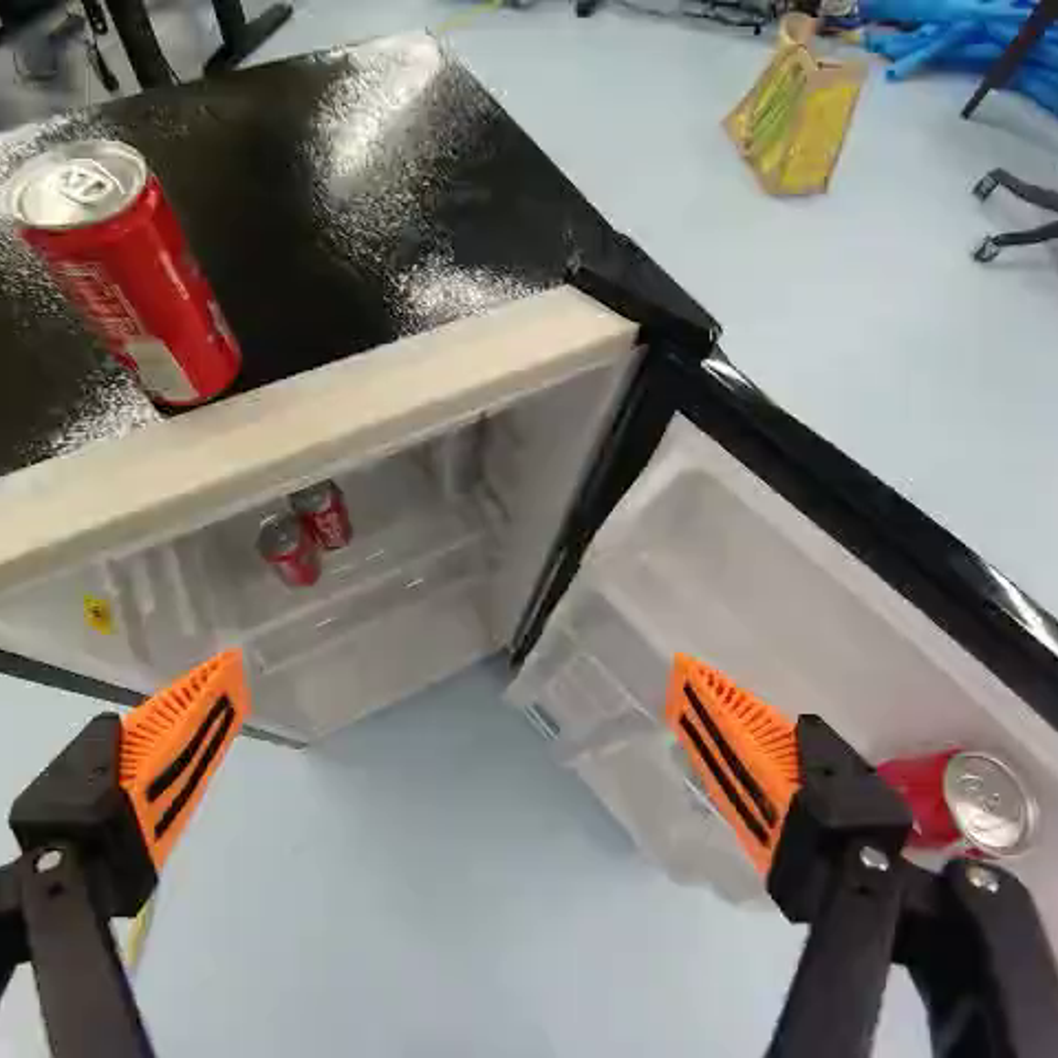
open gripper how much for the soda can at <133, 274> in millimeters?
~57 millimetres
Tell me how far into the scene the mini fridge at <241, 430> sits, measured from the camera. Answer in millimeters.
~277 millimetres
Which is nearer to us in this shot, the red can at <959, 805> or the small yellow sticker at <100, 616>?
the red can
